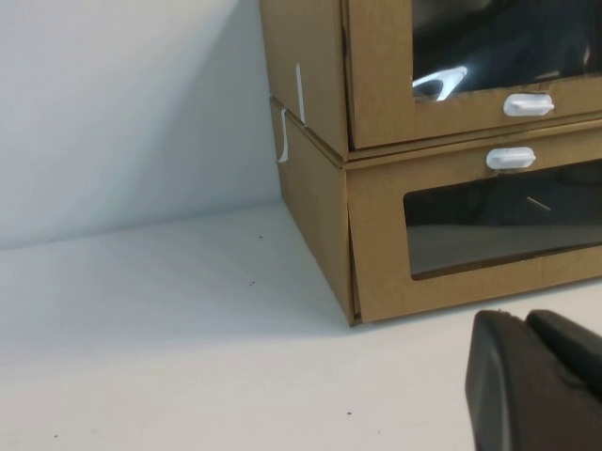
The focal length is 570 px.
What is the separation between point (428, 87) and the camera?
1.238 feet

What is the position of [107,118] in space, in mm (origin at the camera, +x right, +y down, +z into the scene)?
(-214, -131, 657)

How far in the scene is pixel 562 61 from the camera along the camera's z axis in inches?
15.38

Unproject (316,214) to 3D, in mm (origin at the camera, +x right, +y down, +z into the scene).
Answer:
(19, -16, 504)

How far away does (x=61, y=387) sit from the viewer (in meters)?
0.407

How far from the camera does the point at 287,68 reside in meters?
0.532

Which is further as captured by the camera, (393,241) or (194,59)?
(194,59)

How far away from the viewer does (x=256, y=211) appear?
705mm

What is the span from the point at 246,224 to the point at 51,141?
240 mm

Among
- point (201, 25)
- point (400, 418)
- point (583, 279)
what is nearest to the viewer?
point (400, 418)

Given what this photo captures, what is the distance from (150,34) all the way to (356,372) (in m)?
0.446

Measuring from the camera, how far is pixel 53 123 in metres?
0.647

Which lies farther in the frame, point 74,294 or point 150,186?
point 150,186

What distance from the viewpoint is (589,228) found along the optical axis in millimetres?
446

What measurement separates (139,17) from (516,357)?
2.047 ft

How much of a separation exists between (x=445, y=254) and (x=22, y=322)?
364mm

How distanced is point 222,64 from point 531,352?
61.6cm

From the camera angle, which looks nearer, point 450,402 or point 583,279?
point 450,402

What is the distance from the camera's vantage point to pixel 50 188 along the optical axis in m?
0.672

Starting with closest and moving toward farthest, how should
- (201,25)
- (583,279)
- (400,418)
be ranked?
(400,418), (583,279), (201,25)

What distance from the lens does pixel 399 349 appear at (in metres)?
0.407

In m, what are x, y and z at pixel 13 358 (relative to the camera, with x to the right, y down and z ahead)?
(-0.220, 0.098, 0.450)
